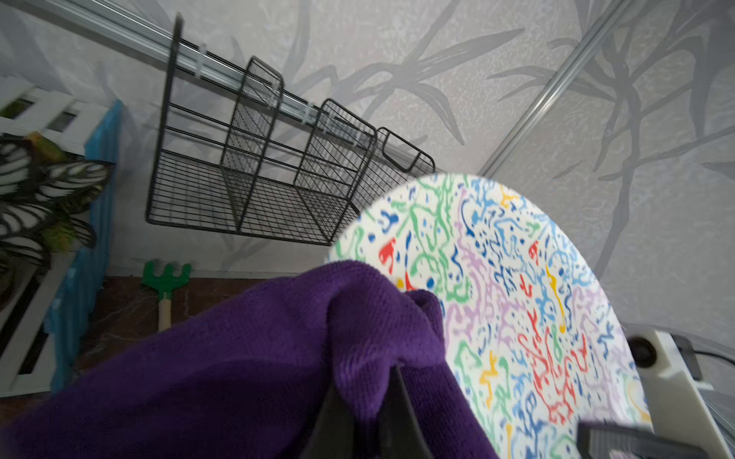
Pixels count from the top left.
Please determine how far apart the point at (471, 234) and the point at (516, 378) are. In inches, please.
=> 3.1 in.
What's the distance from my viewpoint to the point at (476, 281), in inches?
=> 5.9 in.
whats closer to the camera the point at (391, 63) or the point at (172, 342)
=> The point at (172, 342).
I need the depth offset of the point at (185, 73) relative to the point at (516, 378), please. In inches, please.
=> 7.2 in.
